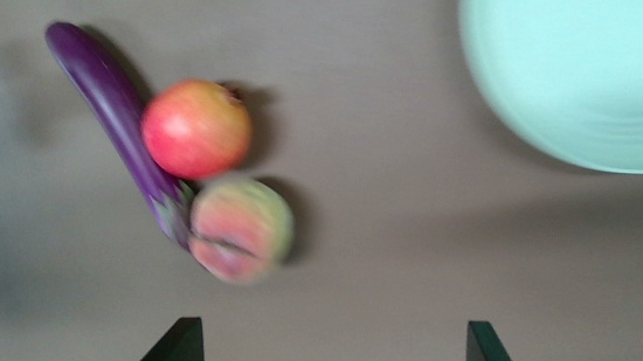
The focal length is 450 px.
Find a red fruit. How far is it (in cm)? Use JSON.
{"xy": [195, 123], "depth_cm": 33.5}
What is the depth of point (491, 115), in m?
0.341
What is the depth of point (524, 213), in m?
0.350
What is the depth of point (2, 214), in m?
0.485
